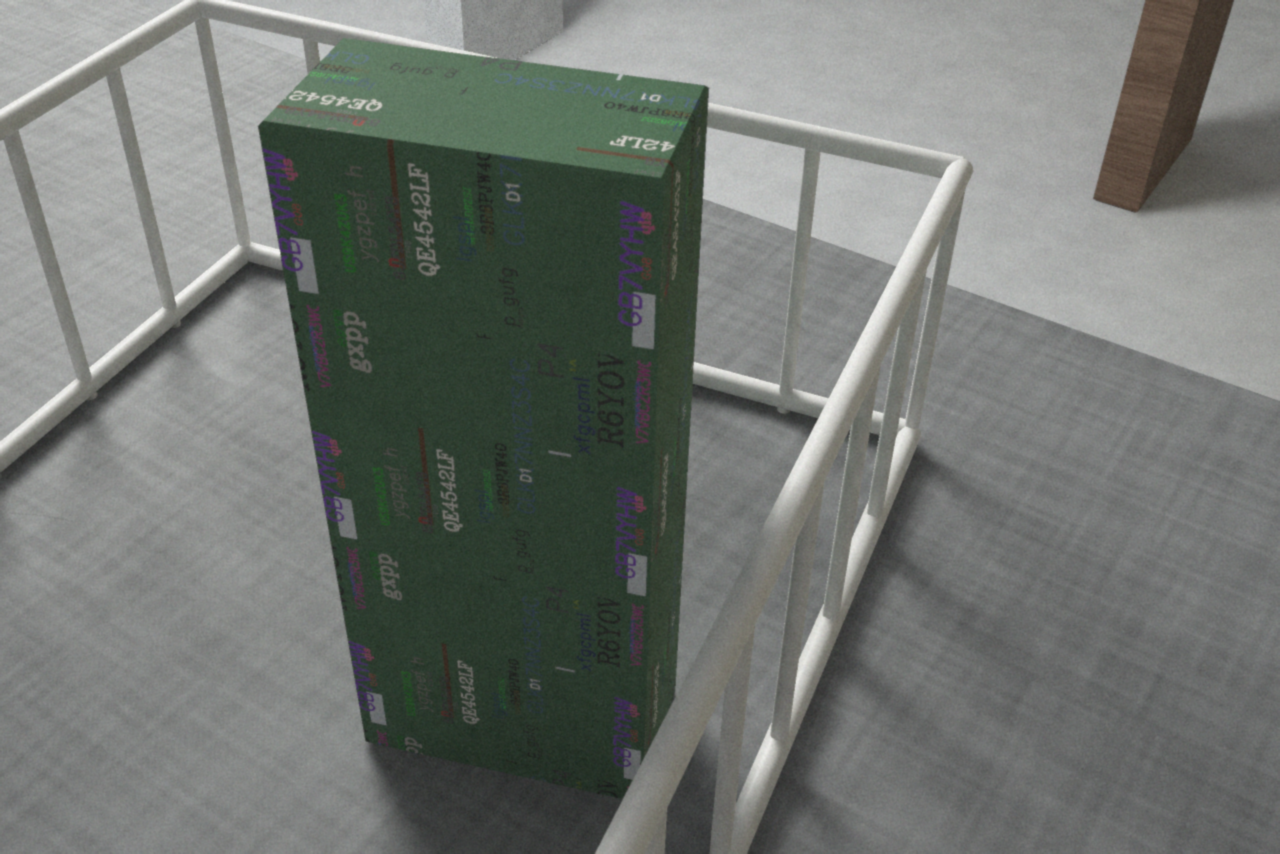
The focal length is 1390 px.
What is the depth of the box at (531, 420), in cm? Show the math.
True size ≈ 8.6 cm
Edges: (307, 408), (689, 430)
Size in the image = √((689 − 307)² + (430 − 408)²) = 383 px
Distance = focal length × true size / size in the image = 1390 × 8.6 / 383 = 31.2 cm
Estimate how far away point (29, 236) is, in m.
0.576
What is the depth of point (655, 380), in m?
0.277
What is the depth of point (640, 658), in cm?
33.2
